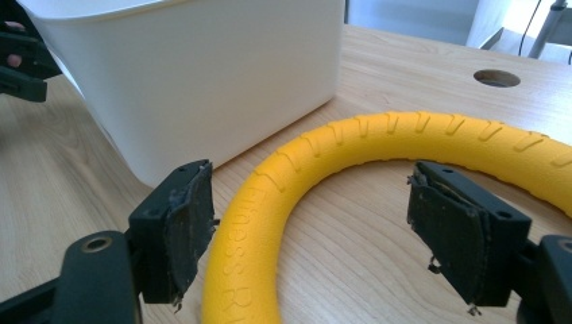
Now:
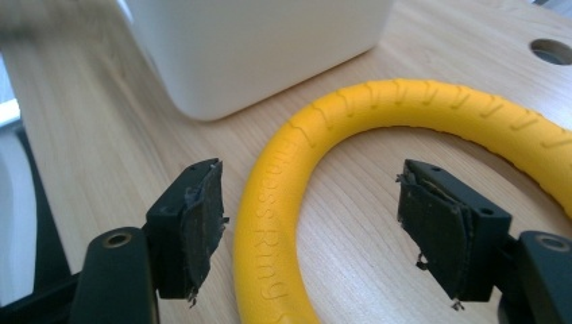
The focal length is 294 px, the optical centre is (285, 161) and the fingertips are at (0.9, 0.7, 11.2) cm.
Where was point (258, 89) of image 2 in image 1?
[222, 149]
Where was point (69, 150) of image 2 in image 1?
[17, 246]
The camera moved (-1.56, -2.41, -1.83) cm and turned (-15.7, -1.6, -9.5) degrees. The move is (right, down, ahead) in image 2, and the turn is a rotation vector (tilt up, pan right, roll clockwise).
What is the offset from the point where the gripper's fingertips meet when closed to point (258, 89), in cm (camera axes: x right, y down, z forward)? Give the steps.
Match in image 1: (222, 149)
Lens distortion: small
With the camera's turn undone = (222, 149) rotated by (15.7, 1.6, 9.5) degrees = (237, 56)
Parallax in y = 56 - 89 = -33 px
Pixels from centre = 56 - 161 = -105 px
Depth = (focal length · move down - pixels from centre · move ahead) / parallax = (294 · (-2.41) - (-105) · (-1.83)) / (-33) = (-708.54 - 192.15) / (-33) = -900.69 / (-33) = 27.3 cm
Right of the camera = (x - centre x) · depth / focal length = (258 - 285) · 27.3 / 294 = -2.5 cm
Down from the camera = (y - centre y) · depth / focal length = (89 - 161) · 27.3 / 294 = -6.7 cm
From the fingertips = (right, down, depth) - fingertips = (-2.5, -6.7, 27.3) - (0.9, 0.7, 11.2) = (-3.4, -7.4, 16.1) cm
Is that point where the fingertips would close? no
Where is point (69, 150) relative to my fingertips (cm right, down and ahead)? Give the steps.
Match in image 1: (17, 246)
Lens distortion: small
With the camera's turn undone = (17, 246) rotated by (15.7, 1.6, 9.5) degrees = (33, 120)
Parallax in x = 33 - 69 = -36 px
Pixels from centre = 33 - 285 = -252 px
Depth = (focal length · move right - pixels from centre · move ahead) / parallax = (294 · (-1.56) - (-252) · (-1.83)) / (-36) = (-458.64 - 461.16) / (-36) = -919.8 / (-36) = 25.5 cm
Right of the camera ≈ -18.9 cm
Down from the camera ≈ -1.0 cm
From the fingertips = (right, down, depth) - fingertips = (-18.9, -1.0, 25.5) - (0.9, 0.7, 11.2) = (-19.8, -1.7, 14.3) cm
Is that point where the fingertips would close? no
